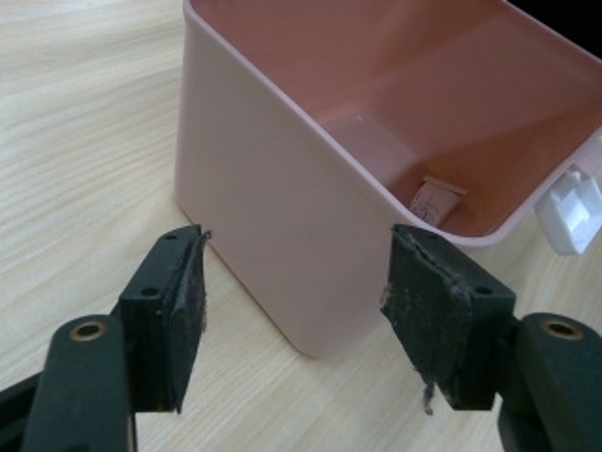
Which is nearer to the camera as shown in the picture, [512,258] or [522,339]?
[522,339]

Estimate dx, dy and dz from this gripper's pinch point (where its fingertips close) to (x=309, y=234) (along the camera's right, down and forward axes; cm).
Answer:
(0.4, -0.4, 5.8)

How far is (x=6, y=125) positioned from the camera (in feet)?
0.82

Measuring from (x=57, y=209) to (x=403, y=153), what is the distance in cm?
26.1

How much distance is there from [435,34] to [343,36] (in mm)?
66

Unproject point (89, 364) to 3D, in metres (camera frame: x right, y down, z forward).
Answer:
(-0.031, 0.020, 0.056)

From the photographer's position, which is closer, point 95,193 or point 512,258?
point 95,193

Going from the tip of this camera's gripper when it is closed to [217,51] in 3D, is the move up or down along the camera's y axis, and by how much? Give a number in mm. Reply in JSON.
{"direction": "up", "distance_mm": 76}

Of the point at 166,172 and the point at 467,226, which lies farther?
the point at 467,226

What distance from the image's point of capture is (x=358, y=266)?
0.522ft

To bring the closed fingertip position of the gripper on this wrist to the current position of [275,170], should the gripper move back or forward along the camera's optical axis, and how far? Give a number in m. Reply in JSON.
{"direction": "forward", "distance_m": 0.054}

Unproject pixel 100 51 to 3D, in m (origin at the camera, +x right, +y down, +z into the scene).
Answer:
(-0.165, -0.144, 0.322)

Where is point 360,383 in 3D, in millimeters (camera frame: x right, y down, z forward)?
(32, 86, 227)

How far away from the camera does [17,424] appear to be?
0.193 feet

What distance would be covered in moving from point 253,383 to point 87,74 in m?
0.26

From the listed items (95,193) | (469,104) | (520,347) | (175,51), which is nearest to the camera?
(520,347)

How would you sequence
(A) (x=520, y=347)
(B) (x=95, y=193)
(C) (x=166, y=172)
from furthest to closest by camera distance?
(C) (x=166, y=172) → (B) (x=95, y=193) → (A) (x=520, y=347)

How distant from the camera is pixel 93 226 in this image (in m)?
0.23

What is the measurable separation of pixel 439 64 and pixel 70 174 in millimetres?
269

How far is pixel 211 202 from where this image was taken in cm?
21.8

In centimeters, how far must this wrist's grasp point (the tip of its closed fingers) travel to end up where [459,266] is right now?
4.4

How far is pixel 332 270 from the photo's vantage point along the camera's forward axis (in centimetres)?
17.2

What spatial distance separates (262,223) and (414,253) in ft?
0.36

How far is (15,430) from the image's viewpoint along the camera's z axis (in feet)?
0.19

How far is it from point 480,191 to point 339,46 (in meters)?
0.15

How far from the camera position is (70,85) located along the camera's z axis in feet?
0.95

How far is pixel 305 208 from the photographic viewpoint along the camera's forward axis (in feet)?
0.54
